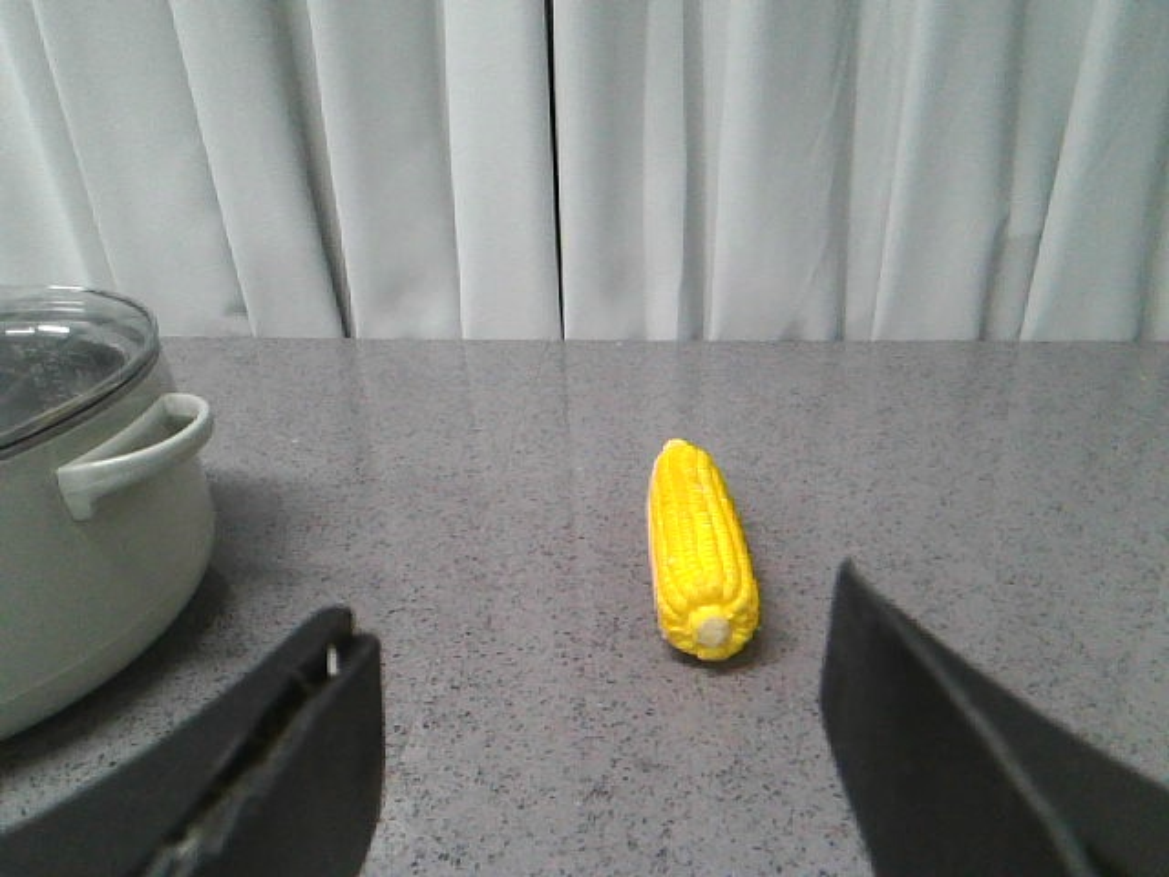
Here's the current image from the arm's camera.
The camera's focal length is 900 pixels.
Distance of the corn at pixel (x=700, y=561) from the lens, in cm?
Depth: 41 cm.
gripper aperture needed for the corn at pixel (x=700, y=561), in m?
Somewhere near 0.05 m.
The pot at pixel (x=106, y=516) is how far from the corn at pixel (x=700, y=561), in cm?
About 26 cm apart.
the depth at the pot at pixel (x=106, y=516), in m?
Close to 0.38 m.
